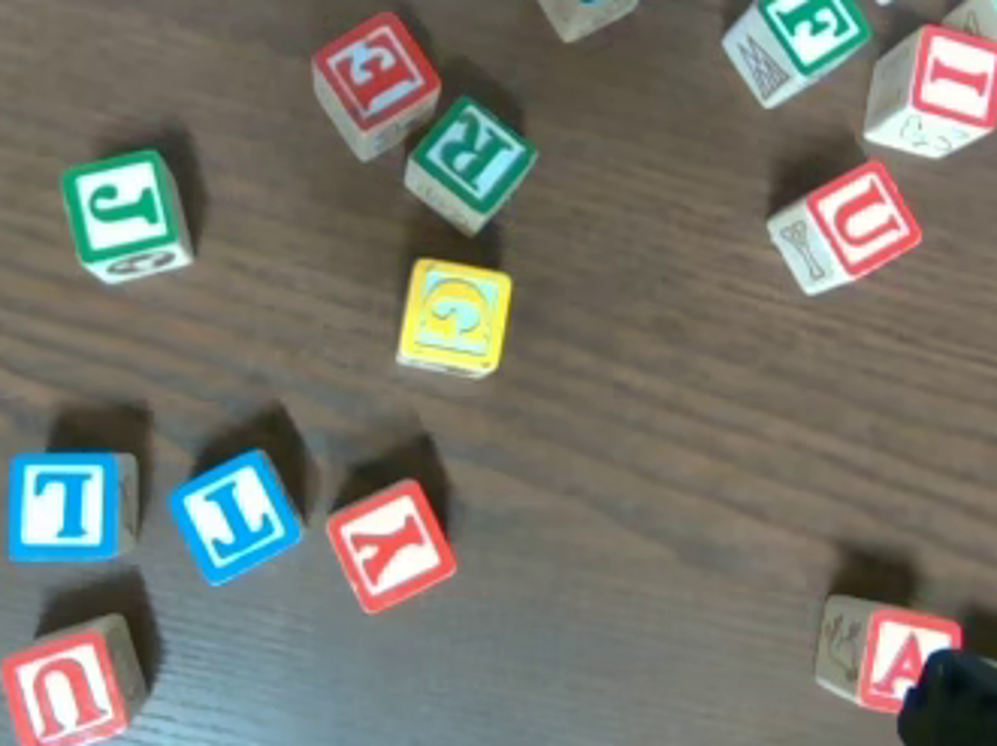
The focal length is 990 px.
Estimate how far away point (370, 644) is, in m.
0.312
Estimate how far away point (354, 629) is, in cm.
31.3
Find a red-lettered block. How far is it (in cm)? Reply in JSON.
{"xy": [391, 542], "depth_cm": 28.6}
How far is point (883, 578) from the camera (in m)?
0.328
